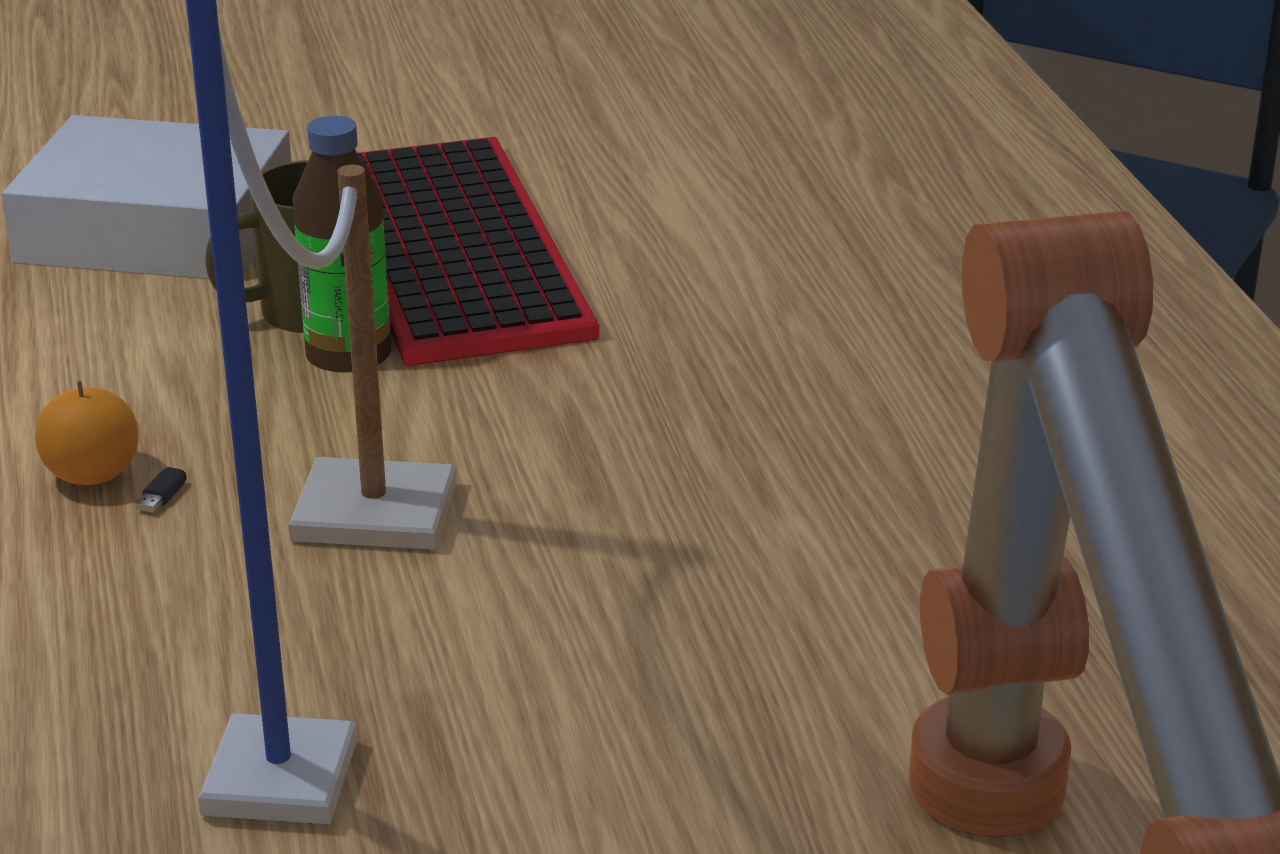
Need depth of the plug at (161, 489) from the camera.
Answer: 4.6 ft
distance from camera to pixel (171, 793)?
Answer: 3.9 ft
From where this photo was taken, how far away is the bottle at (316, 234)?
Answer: 4.8 ft
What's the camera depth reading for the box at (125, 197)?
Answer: 5.3 ft
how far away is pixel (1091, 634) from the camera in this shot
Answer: 4.2 ft
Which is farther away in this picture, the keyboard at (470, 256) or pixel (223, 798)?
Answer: The keyboard at (470, 256)
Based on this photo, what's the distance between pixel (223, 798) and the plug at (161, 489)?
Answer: 1.0 ft
